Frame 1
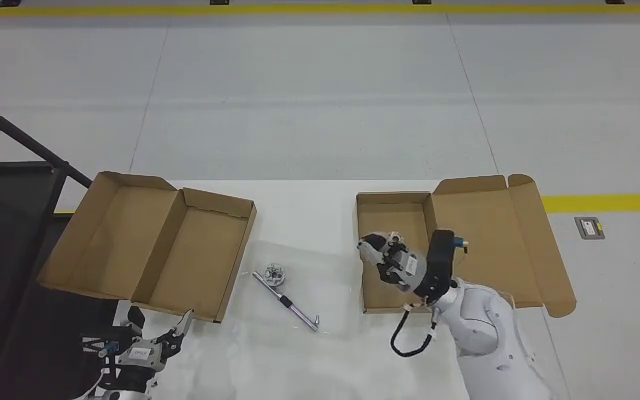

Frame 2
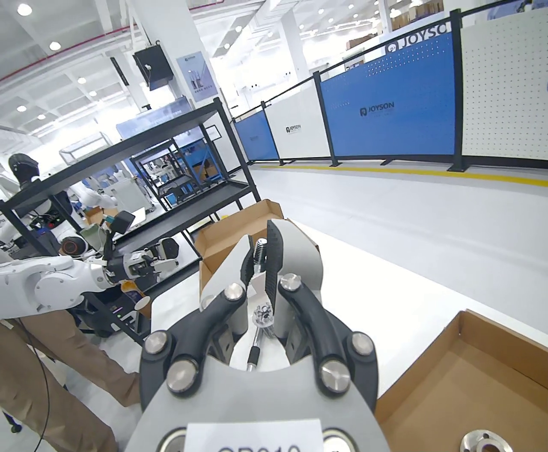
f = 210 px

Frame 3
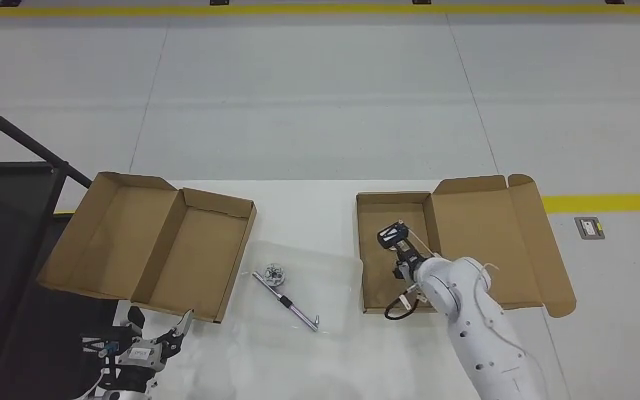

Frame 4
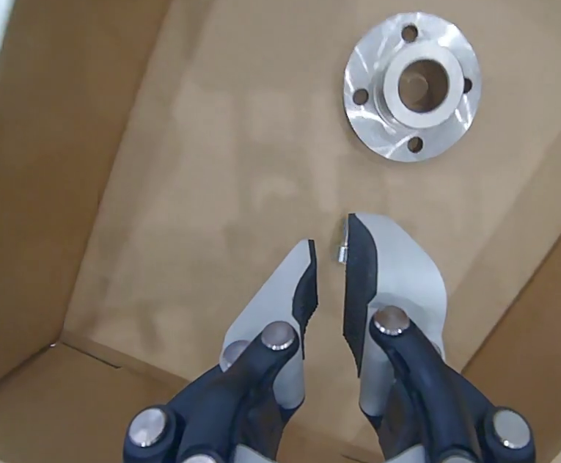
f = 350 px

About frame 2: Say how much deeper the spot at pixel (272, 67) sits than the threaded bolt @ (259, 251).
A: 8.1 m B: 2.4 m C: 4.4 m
C
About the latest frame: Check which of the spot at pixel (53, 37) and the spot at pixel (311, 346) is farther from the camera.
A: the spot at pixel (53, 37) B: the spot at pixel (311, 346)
B
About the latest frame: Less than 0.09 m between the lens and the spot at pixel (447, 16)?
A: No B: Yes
A
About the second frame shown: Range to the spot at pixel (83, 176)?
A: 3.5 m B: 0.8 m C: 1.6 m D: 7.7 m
B
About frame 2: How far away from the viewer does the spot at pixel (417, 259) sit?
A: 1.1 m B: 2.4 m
A
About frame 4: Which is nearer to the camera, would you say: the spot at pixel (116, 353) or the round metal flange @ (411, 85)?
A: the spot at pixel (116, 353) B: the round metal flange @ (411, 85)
B
